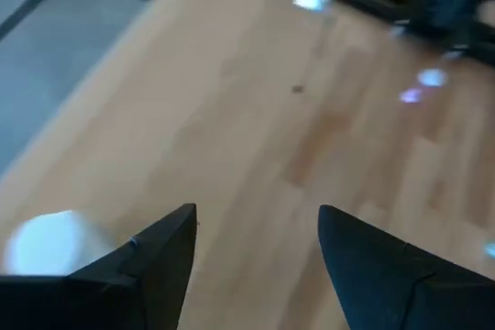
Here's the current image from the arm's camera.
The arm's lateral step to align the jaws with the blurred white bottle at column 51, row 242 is twelve centimetres left.
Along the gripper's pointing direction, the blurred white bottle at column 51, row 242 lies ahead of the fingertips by five centimetres.
